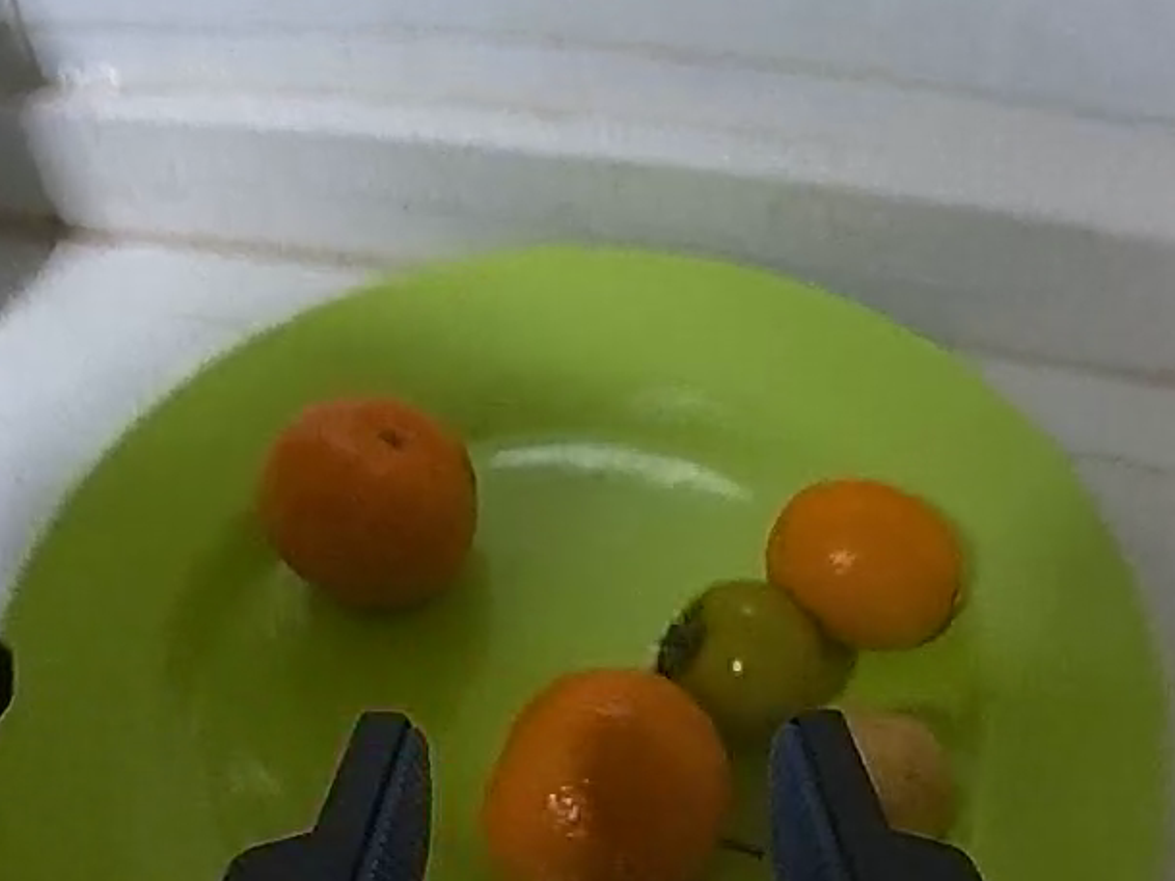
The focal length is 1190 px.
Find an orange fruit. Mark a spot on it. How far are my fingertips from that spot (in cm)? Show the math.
Where the fingertips would meet: at (606, 749), depth: about 12.9 cm
Orange fruit: at (361, 484), depth: about 21.2 cm
Ahead = object depth - fingertip depth = 21.2 - 12.9 = 8.3 cm
Right of the fingertips: about -4.3 cm
Down from the fingertips: about -2.5 cm
Total distance = sqrt(ahead^2 + right^2 + down^2) = sqrt(8.3^2 + (-4.3)^2 + (-2.5)^2) = 9.7 cm
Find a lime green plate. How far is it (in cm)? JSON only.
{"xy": [639, 407], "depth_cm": 25.7}
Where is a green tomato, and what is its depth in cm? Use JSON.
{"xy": [747, 650], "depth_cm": 19.2}
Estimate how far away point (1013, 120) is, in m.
0.247
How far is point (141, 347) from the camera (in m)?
0.295
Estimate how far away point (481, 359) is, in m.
0.263
